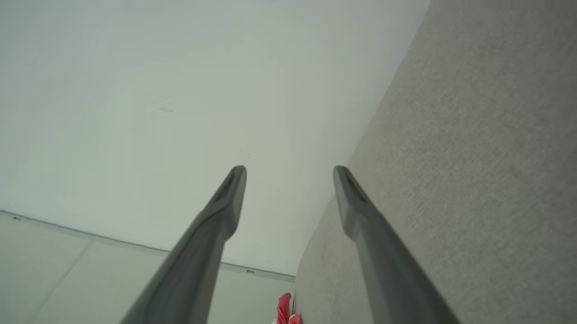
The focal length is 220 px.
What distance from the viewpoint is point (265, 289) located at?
1.049m

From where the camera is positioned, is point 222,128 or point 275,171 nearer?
point 222,128

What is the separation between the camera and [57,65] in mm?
580

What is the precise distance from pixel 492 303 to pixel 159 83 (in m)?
0.729

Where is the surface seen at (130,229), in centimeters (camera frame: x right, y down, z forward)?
(-74.5, 33.2, 101.8)

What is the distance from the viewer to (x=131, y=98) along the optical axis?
62.3cm

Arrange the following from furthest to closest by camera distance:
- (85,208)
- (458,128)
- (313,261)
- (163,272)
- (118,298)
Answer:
1. (85,208)
2. (118,298)
3. (313,261)
4. (458,128)
5. (163,272)

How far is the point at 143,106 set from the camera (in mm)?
634

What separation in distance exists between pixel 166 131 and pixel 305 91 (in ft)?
1.463

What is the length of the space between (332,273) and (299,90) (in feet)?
1.391

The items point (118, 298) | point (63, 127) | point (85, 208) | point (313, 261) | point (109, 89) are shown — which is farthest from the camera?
point (85, 208)

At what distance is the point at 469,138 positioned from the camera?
179 millimetres

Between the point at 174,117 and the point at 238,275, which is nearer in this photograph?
the point at 174,117

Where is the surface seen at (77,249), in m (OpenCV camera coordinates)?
(-0.898, 0.386, 0.895)

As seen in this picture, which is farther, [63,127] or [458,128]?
[63,127]

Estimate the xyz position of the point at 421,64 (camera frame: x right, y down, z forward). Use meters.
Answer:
(0.174, -0.125, 0.283)

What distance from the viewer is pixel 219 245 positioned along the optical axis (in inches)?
2.94

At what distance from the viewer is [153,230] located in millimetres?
1003

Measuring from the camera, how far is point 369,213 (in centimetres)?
7.9

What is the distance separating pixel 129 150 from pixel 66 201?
1.808 ft

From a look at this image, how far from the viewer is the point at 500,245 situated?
0.454ft

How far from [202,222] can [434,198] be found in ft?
0.688

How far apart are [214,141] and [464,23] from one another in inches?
24.67
